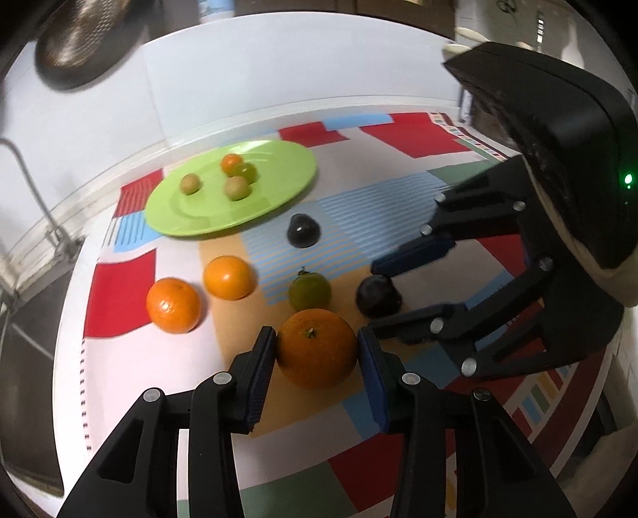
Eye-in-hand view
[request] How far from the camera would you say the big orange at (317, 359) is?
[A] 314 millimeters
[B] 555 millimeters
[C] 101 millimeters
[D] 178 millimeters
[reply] [C]
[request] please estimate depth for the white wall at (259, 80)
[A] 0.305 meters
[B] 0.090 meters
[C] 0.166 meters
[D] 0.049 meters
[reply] [A]
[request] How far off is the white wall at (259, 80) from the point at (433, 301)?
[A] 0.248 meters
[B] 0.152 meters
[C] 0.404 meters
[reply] [C]
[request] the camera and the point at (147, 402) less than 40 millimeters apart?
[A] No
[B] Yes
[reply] [A]
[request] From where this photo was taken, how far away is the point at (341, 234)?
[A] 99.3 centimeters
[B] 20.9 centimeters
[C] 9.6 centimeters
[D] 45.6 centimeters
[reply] [B]
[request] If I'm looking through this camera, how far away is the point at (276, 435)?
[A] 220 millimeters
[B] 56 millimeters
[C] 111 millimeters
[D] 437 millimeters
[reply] [C]
